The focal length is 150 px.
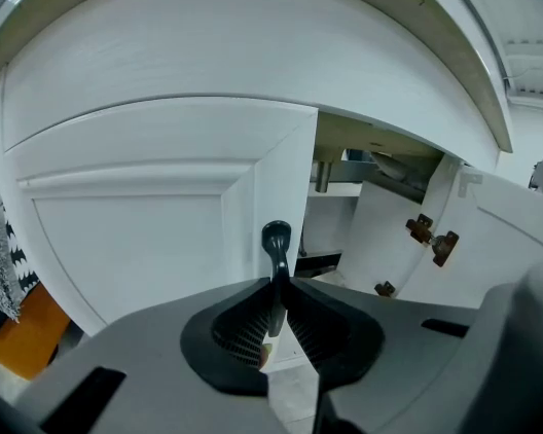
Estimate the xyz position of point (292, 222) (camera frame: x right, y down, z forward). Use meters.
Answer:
(0.015, 0.004, 0.110)

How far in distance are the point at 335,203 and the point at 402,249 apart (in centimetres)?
38.8

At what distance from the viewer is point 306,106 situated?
0.07 metres

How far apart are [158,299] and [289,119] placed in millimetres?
182

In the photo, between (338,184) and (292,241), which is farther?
(338,184)

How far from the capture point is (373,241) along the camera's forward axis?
355mm

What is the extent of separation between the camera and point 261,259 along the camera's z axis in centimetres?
12.1

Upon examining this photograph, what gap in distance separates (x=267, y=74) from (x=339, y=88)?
0.04 metres

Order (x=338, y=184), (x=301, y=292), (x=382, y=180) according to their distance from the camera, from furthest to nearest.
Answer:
(x=338, y=184), (x=382, y=180), (x=301, y=292)

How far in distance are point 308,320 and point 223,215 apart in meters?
0.08

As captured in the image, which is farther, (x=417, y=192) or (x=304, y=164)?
(x=417, y=192)

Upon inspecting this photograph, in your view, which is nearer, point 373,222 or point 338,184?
point 373,222

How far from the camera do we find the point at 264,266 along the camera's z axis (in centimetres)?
12.3

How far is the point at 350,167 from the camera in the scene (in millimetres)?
512

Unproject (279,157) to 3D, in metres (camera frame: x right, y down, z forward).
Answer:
(0.004, -0.032, 0.081)

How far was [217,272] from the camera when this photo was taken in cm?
11.3

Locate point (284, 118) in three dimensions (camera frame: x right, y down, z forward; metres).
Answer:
(0.006, -0.051, 0.070)

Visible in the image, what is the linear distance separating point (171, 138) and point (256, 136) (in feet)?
0.14

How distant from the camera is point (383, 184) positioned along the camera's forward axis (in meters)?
0.33

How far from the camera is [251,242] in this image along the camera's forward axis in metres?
0.11

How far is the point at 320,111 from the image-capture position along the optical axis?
0.290 feet

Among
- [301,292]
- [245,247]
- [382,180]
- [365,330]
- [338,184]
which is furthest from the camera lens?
[338,184]

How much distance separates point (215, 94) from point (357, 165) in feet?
1.84
